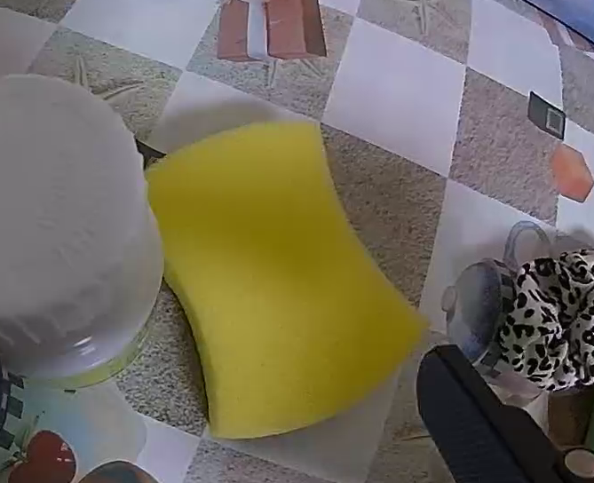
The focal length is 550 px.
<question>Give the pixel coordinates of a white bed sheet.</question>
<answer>I can't see the white bed sheet here.</answer>
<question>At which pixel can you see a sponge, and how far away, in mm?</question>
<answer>(271, 274), 168 mm</answer>
